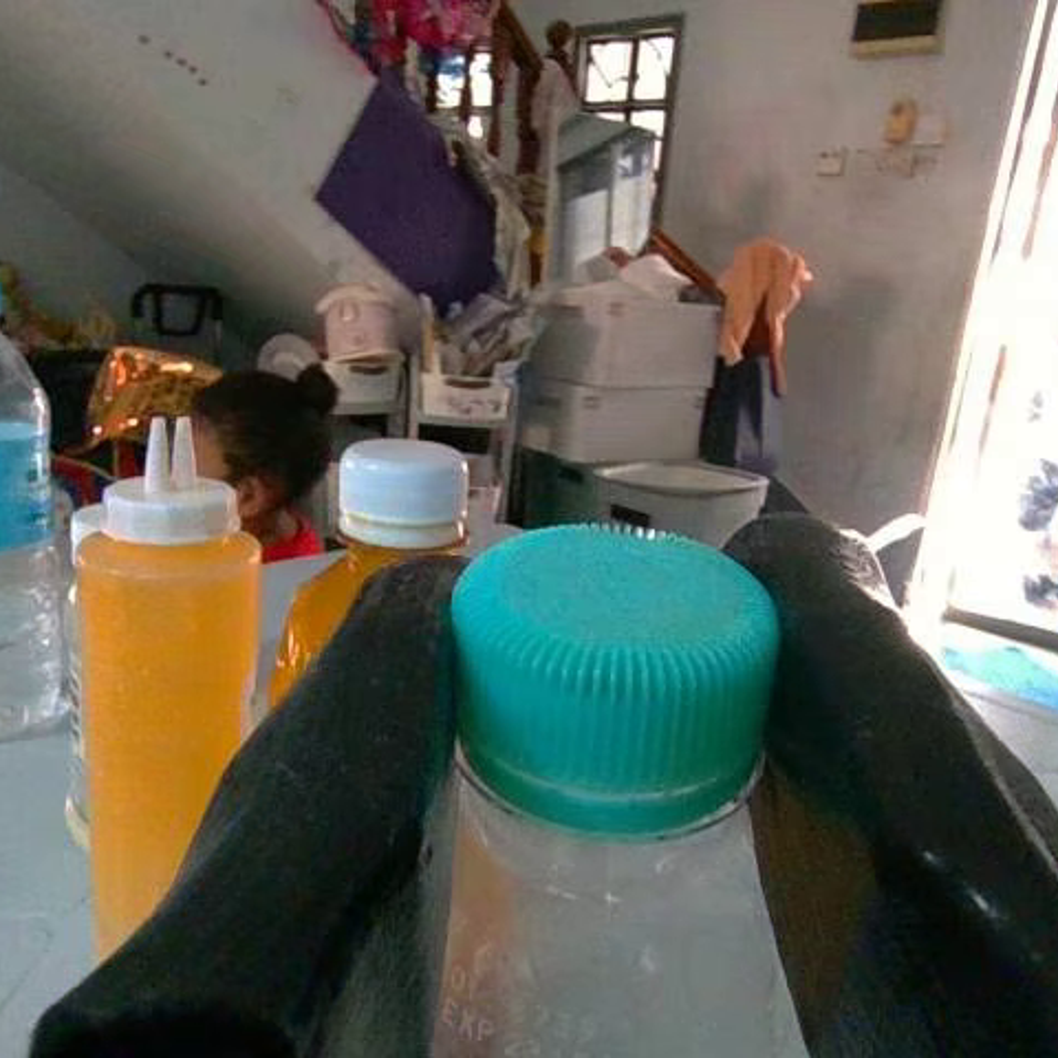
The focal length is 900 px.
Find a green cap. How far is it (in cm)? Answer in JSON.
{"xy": [618, 651], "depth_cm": 7.2}
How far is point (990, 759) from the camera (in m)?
0.062
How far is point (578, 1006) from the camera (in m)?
0.090
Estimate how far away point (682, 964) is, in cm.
9.0
